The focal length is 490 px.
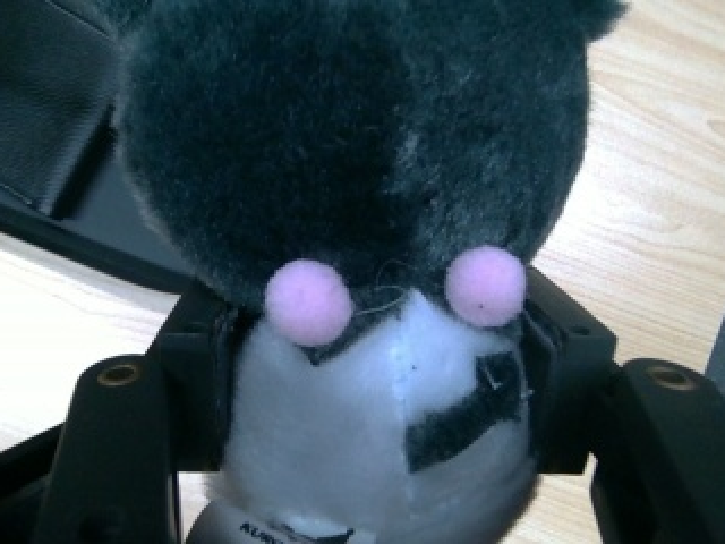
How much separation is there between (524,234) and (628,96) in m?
0.262

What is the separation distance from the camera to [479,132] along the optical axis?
7.0 cm

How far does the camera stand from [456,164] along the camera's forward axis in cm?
7.0

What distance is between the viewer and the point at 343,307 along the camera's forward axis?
72 millimetres

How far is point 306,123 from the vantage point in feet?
0.217

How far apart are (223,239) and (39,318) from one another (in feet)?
0.798

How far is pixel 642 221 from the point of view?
0.288 metres

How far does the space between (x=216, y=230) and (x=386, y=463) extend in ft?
0.139

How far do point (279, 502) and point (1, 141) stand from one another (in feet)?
0.858

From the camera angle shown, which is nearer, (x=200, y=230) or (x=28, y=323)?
(x=200, y=230)

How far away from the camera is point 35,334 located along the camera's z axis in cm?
25.6

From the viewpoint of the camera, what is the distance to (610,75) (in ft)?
0.942

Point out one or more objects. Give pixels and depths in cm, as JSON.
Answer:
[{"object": "plush toy", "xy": [354, 227], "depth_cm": 7.2}]

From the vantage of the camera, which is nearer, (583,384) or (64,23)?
(583,384)

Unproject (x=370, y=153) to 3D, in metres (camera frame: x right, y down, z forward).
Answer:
(0.001, -0.016, 0.068)

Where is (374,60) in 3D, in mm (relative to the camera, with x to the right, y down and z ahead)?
(1, -27, 64)

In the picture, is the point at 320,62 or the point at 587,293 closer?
the point at 320,62

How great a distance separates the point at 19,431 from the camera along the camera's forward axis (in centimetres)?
25.4
